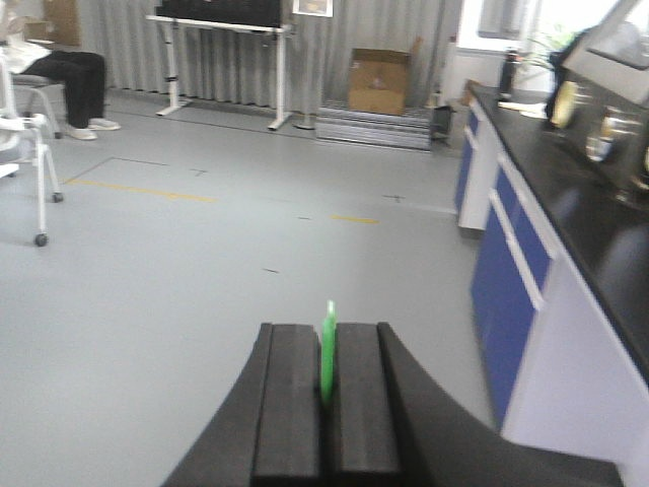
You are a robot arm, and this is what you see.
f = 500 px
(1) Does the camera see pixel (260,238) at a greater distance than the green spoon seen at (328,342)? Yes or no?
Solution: yes
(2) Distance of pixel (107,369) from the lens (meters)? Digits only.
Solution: 1.618
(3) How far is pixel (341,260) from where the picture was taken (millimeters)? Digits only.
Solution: 2381
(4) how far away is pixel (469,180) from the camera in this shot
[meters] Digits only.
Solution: 2.552
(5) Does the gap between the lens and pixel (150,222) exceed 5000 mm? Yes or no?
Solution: no
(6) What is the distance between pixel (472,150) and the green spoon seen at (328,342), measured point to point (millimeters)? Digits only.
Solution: 2588
